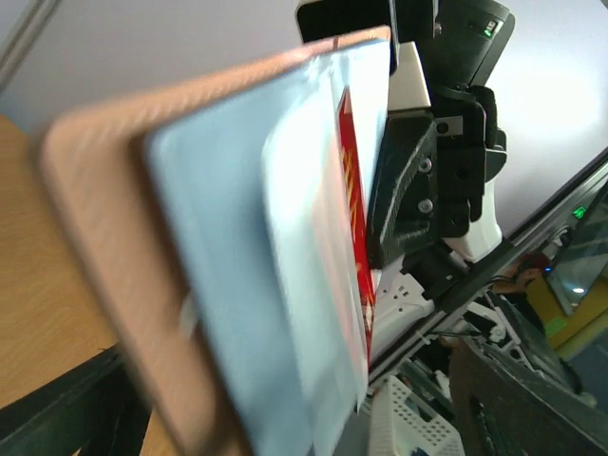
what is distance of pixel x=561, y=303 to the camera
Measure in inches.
26.7 in.

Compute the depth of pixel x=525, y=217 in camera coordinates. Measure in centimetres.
74.1 cm.

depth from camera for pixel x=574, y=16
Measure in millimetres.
652 mm.

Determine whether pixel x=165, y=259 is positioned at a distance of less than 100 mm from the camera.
Yes.

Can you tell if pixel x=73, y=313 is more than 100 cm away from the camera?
No.

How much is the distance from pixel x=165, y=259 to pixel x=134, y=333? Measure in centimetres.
1.1 cm.

